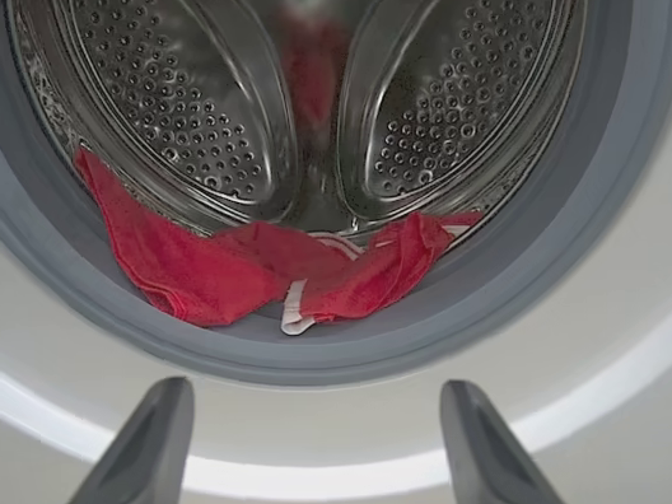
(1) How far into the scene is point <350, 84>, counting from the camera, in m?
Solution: 0.635 meters
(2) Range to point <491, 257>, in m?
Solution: 0.330 meters
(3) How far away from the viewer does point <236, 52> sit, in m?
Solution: 0.629 meters
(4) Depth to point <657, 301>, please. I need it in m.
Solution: 0.321 meters
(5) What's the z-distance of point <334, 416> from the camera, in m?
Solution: 0.359 meters
